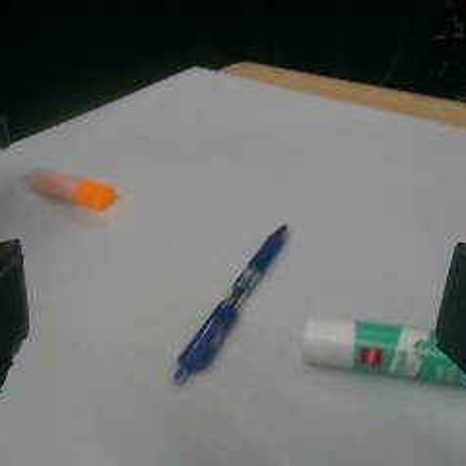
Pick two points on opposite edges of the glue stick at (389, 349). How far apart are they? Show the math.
Real size ~ 2.7 cm
Edges: (385, 376), (393, 324)
Size in the image = sqrt((393 - 385)**2 + (376 - 324)**2) = 53 px
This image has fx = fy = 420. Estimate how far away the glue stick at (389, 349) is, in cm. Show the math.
Distance = focal length * real size / size in the image = 420 * 2.7 / 53 = 21.4 cm
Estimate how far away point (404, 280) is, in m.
0.269
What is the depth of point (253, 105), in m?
0.526
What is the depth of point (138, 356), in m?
0.258
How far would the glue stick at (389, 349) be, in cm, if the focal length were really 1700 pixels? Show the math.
Distance = focal length * real size / size in the image = 1700 * 2.7 / 53 = 86.6 cm
